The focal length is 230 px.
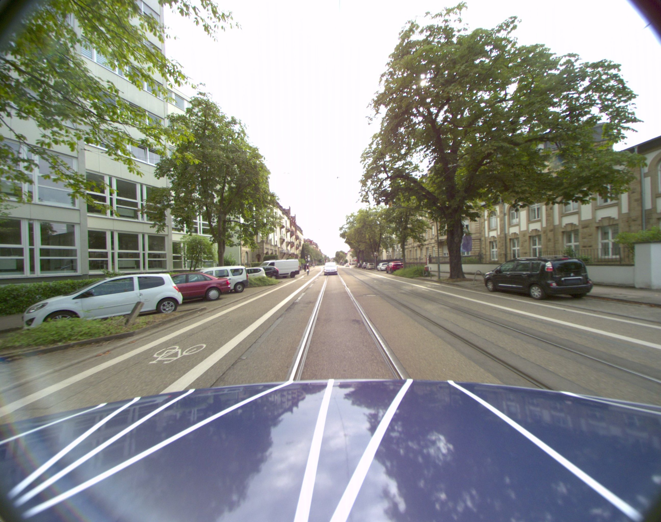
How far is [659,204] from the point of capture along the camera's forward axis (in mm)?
13307

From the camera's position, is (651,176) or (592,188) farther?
(651,176)

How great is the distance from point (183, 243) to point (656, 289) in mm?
29589

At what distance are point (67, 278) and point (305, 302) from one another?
13.5 meters

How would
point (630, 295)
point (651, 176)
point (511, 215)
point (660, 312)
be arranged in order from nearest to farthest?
point (660, 312) < point (630, 295) < point (651, 176) < point (511, 215)

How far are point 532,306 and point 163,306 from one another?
12.8m

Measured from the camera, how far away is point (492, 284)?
11326 millimetres

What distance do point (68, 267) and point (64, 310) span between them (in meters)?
10.5

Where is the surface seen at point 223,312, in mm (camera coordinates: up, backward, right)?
(-1861, -8785, -4117)

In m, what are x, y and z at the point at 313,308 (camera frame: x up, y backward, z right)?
(-1.70, -8.78, -0.70)

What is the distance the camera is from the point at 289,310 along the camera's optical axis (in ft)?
28.8

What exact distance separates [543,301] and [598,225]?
1389 centimetres

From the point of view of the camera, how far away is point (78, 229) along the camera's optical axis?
13.1 metres

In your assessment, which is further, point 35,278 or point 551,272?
point 35,278

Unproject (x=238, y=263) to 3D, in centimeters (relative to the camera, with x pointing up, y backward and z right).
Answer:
(5, -3338, -1338)

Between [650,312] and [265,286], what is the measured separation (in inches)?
714

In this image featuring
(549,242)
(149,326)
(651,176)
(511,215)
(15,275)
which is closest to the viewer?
(149,326)

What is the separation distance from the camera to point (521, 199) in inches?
466

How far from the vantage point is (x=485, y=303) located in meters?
8.65

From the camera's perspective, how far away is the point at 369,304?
355 inches

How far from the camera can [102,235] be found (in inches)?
700

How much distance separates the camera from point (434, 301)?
30.8 feet
